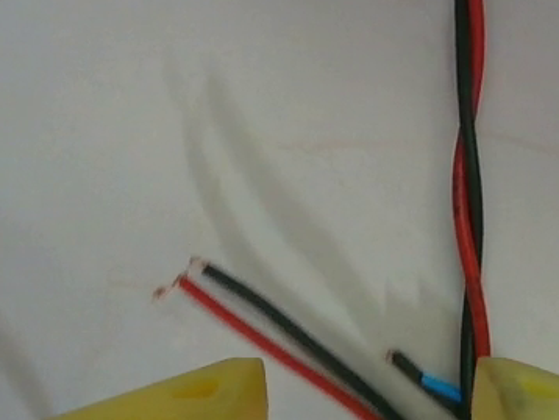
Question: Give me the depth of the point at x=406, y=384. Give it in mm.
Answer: 137 mm from the camera.

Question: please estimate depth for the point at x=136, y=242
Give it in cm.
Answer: I'd estimate 16.5 cm.

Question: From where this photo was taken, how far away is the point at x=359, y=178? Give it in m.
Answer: That's 0.143 m.

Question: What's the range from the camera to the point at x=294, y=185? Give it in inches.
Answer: About 5.9 in.

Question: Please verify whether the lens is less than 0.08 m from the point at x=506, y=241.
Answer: no

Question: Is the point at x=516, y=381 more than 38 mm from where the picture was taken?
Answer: yes

